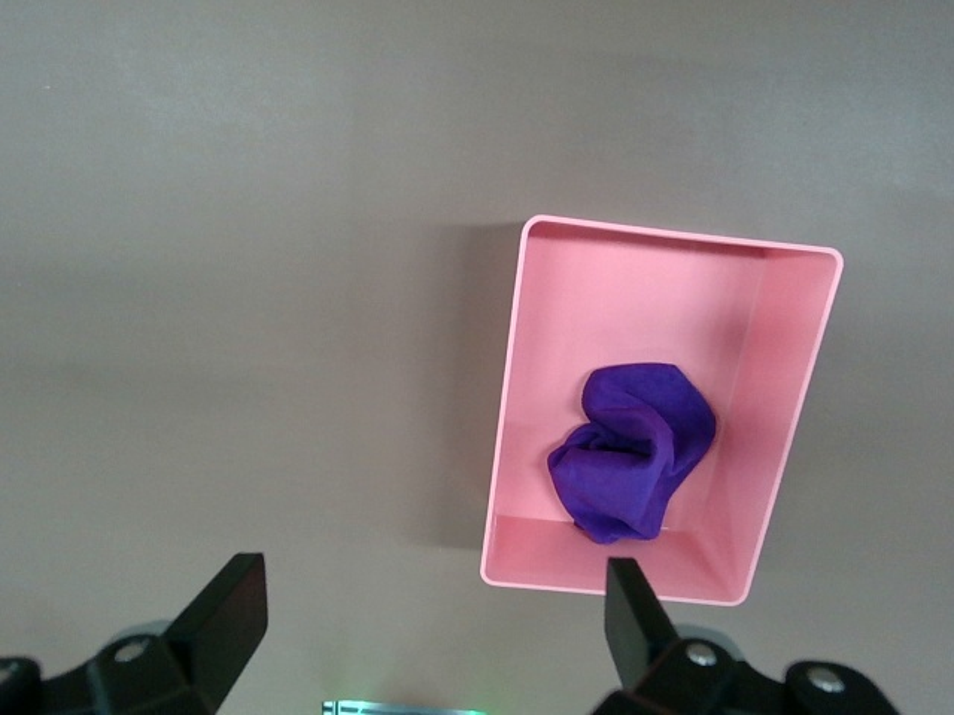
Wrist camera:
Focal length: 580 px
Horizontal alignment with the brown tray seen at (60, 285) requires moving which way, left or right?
Brown tray not visible
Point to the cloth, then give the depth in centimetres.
(632, 446), 55 cm
